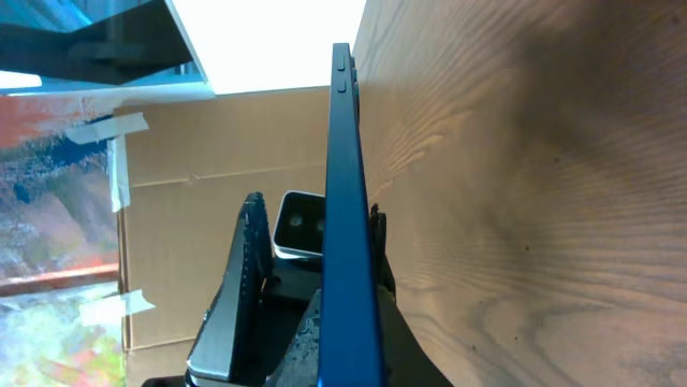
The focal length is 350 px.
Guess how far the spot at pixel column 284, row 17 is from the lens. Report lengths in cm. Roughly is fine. 67 centimeters
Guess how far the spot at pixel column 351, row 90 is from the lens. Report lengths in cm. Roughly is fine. 13 centimeters
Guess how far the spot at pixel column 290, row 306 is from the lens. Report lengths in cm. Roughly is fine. 18 centimeters
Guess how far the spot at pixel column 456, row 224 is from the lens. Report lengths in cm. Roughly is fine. 41 centimeters
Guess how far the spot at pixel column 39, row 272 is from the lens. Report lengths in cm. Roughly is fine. 75 centimeters
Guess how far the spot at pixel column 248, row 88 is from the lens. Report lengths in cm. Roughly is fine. 91 centimeters
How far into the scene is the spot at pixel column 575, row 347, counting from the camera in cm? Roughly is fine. 25 centimeters
